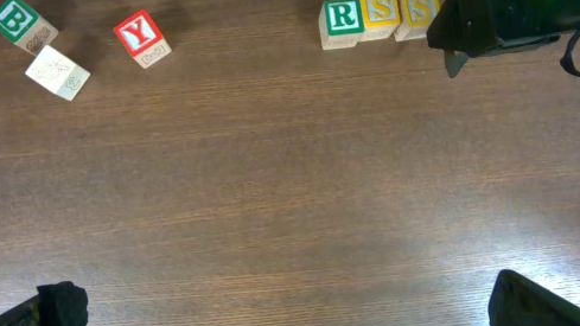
### Imagine showing someone this image flipped left-to-right; which object would they see farther right, the yellow-faced wooden cube at 380,11 or the red-edged cube at 138,32?
the red-edged cube

### If someone who confuses left with right were asked to point at the object on the left here, which would they point at, the yellow-faced wooden cube at 380,11 or the red-edged cube at 138,32?
the yellow-faced wooden cube

